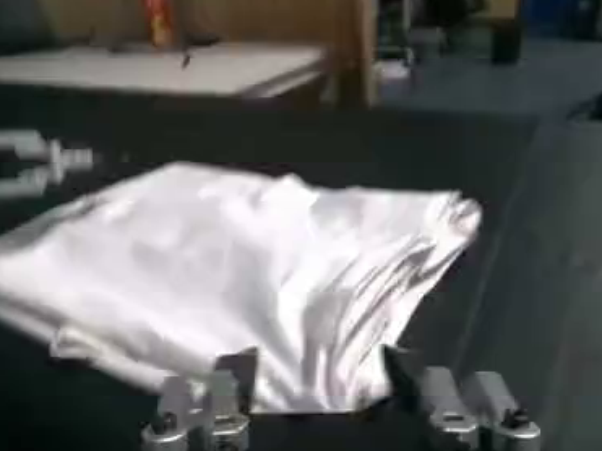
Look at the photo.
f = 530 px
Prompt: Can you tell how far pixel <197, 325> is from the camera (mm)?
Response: 285 mm

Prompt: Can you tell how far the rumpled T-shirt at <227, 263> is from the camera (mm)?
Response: 338 mm

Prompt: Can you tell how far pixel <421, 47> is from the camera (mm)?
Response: 5621 mm

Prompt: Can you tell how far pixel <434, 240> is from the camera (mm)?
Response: 357 mm

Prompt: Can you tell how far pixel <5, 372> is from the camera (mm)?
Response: 286 mm

